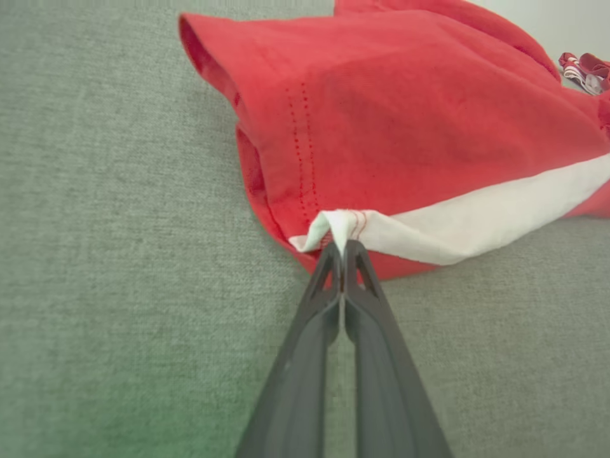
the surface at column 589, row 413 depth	11.4 centimetres.
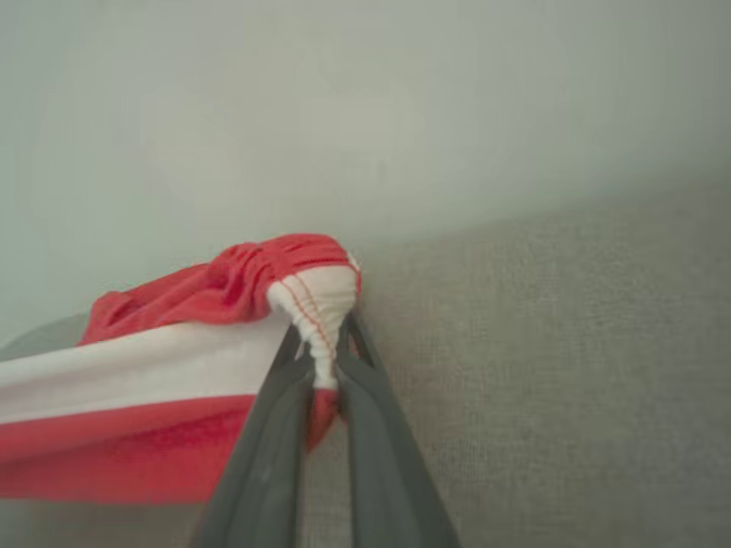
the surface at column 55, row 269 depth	55.8 centimetres.
